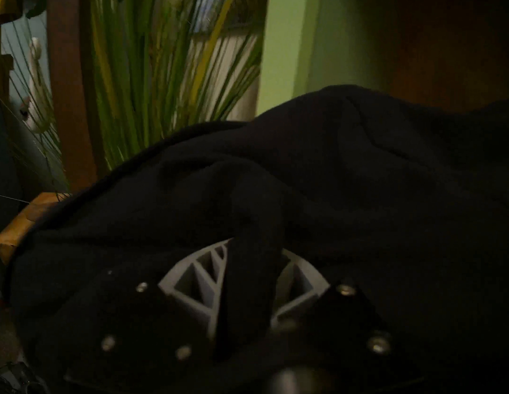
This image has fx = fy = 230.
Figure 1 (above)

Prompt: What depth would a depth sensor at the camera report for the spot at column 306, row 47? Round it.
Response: 19 centimetres

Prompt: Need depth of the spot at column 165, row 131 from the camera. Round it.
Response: 62 centimetres

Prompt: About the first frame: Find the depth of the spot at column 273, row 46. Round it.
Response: 21 centimetres

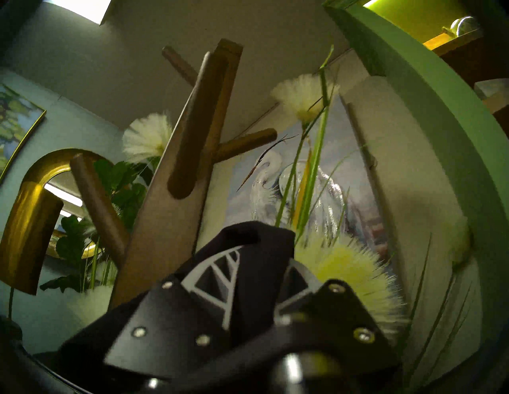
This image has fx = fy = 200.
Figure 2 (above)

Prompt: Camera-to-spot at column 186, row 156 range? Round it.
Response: 19 centimetres

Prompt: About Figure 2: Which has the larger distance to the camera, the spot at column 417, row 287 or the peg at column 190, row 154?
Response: the spot at column 417, row 287

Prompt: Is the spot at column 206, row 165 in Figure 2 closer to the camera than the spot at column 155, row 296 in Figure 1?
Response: no

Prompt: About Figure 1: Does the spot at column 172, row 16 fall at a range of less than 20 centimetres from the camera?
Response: no

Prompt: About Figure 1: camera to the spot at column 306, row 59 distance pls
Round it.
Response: 20 centimetres

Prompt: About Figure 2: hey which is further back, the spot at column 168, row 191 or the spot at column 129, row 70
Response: the spot at column 129, row 70

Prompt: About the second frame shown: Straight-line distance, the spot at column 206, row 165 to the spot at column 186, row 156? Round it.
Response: 4 centimetres

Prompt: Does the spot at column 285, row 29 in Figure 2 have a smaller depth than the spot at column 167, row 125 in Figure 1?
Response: no

